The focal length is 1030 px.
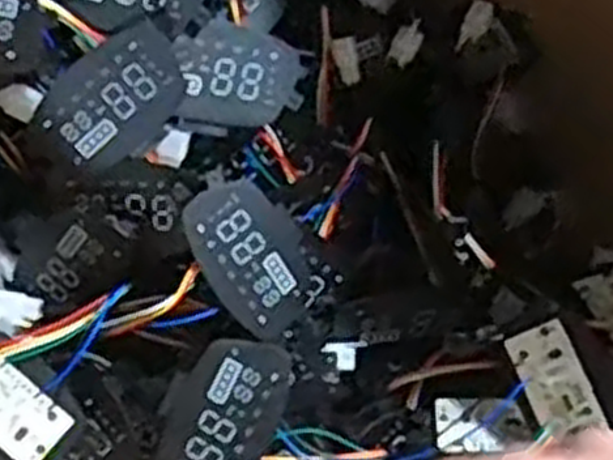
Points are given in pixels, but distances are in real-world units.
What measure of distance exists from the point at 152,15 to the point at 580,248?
0.390 m

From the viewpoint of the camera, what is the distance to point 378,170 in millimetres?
718

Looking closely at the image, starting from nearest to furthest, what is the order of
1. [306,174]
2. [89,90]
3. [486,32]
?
[89,90]
[306,174]
[486,32]

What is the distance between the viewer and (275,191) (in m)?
0.673

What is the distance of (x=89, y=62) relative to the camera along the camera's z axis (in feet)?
1.993

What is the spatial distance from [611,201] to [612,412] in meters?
0.200

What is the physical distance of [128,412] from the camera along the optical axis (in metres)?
0.649

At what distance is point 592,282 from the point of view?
714 millimetres

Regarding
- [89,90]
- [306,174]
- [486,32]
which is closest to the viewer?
[89,90]

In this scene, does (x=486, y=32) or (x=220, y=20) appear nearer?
(x=220, y=20)

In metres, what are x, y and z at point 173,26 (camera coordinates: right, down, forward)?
(-0.081, -0.124, 0.622)

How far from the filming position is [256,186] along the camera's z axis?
65.3cm

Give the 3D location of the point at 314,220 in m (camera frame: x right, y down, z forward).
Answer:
(0.005, -0.007, 0.681)

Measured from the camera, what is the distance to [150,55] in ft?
2.002

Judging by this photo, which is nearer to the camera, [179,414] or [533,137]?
[179,414]

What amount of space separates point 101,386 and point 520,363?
26.1cm

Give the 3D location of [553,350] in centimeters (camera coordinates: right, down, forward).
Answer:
(14.9, 7.3, 64.2)

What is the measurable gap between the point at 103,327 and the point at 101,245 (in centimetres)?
5.3

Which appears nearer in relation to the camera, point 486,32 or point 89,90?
point 89,90

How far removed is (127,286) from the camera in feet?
2.121

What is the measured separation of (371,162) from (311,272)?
93 millimetres

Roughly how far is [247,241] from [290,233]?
0.035m

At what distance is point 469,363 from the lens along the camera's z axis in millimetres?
680
